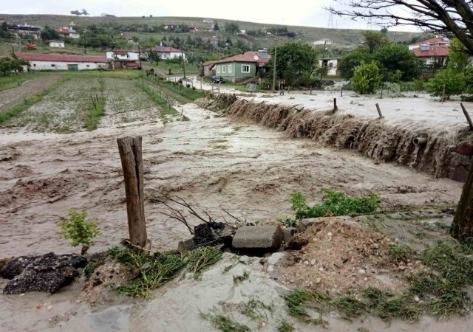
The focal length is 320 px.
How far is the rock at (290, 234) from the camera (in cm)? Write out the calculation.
Endpoints: (281, 230), (297, 230)
True size ≈ 26.1 cm
Apparent size = 297 - 281 = 16 px
Depth = focal length × true size / apparent size = 320 × 26.1 / 16 = 522.0 cm
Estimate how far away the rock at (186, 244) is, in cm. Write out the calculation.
Endpoints: (177, 248), (195, 243)
True size ≈ 32.4 cm
Apparent size = √((195 - 177)² + (248 - 243)²) = 19 px
Depth = focal length × true size / apparent size = 320 × 32.4 / 19 = 545.7 cm
